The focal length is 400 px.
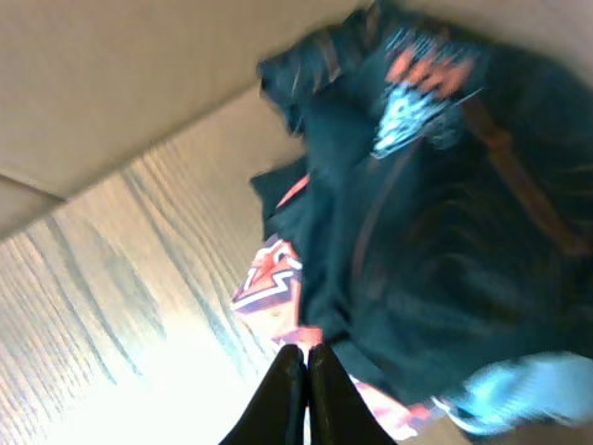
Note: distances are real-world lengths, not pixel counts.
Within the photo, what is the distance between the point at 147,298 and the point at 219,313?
2.29 inches

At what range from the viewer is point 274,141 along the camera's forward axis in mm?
344

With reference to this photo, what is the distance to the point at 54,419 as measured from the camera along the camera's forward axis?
0.304m

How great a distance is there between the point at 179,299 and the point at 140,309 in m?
0.032

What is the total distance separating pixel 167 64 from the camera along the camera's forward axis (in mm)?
342

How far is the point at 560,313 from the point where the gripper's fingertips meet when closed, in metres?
0.168

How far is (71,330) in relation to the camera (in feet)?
1.038

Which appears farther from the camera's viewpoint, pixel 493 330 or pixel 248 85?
pixel 248 85

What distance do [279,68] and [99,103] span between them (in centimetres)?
15.6

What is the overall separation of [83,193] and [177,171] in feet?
0.261

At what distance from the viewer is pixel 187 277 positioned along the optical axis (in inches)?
12.73

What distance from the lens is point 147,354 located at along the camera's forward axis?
12.30 inches

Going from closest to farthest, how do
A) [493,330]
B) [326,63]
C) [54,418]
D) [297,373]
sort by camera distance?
[297,373]
[493,330]
[326,63]
[54,418]

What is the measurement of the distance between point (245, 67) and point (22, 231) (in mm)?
230

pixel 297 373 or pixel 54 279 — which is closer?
pixel 297 373

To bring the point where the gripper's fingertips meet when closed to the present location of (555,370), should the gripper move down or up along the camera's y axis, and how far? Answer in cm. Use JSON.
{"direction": "down", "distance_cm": 4.5}

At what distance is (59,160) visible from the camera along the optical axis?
331 millimetres

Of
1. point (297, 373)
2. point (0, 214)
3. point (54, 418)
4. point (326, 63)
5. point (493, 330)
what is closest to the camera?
point (297, 373)

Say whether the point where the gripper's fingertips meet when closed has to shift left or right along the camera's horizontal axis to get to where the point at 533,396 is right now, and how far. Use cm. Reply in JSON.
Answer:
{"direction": "right", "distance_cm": 12.4}

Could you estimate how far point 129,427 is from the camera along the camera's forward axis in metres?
0.302

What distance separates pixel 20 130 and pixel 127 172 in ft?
0.293

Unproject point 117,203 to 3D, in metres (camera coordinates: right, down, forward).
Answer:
(-0.148, -0.016, 0.336)

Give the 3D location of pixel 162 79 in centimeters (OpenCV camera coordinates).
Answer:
(-11.3, -12.1, 34.2)

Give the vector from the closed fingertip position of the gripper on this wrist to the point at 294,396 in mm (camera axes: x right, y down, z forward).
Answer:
(-2, -4, -27)

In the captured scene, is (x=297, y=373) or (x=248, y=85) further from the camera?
(x=248, y=85)

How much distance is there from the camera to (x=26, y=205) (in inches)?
13.04

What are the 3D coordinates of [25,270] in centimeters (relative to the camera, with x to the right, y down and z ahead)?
(-21.7, 3.8, 32.6)
